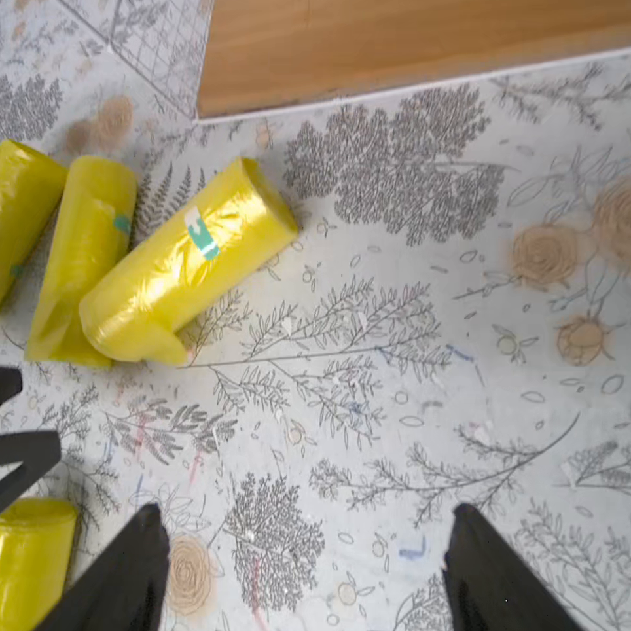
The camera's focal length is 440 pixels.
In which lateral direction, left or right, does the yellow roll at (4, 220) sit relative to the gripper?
Left
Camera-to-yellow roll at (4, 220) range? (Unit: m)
0.340 m
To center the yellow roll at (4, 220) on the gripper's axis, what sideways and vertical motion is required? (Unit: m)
Left by 0.236 m; down by 0.028 m
